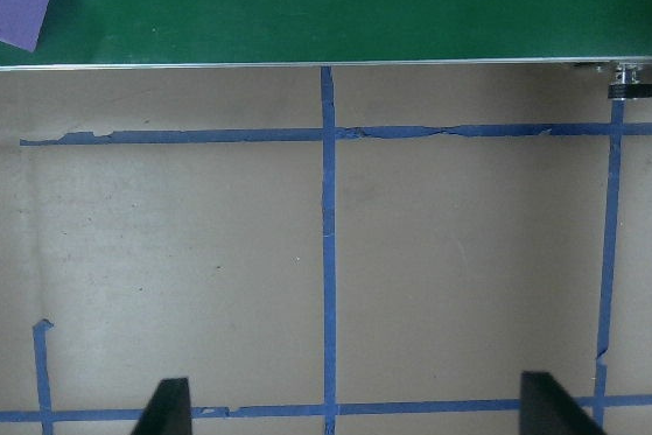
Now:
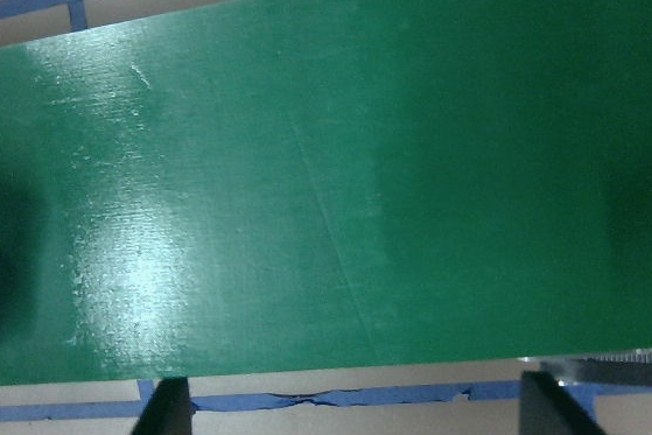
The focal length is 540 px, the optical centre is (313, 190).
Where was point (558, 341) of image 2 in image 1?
[645, 51]
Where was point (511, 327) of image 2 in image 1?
[623, 42]
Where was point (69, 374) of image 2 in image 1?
[345, 57]
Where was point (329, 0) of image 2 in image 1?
out of view
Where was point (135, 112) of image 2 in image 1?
out of view
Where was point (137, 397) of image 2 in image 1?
[318, 128]
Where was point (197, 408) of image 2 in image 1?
[363, 138]
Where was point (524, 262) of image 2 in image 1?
[634, 6]
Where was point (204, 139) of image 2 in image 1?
out of view
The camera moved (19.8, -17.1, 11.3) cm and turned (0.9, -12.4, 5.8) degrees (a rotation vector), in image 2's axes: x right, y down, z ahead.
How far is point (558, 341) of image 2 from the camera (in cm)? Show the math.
Same point in image 1: (645, 51)
Lens distortion: small
Corrected for the turn = (645, 51) rotated by (-0.9, 12.4, -5.8) degrees = (812, -9)
Disparity in y = -9 − 341 = -350 px
Pixels from centre = -9 − 190 = -199 px
Depth = (focal length × move down − pixels from centre × move ahead) / disparity = (540 × (-17.1) − (-199) × 11.3) / (-350) = (-9234 − (-2248.7)) / (-350) = -6985.3 / (-350) = 20.0 cm
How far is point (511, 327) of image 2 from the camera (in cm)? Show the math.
Same point in image 1: (623, 42)
Lens distortion: small
Corrected for the turn = (623, 42) rotated by (-0.9, 12.4, -5.8) degrees = (781, -15)
Disparity in y = -15 − 327 = -342 px
Pixels from centre = -15 − 190 = -205 px
Depth = (focal length × move down − pixels from centre × move ahead) / disparity = (540 × (-17.1) − (-205) × 11.3) / (-342) = (-9234 − (-2316.5)) / (-342) = -6917.5 / (-342) = 20.2 cm
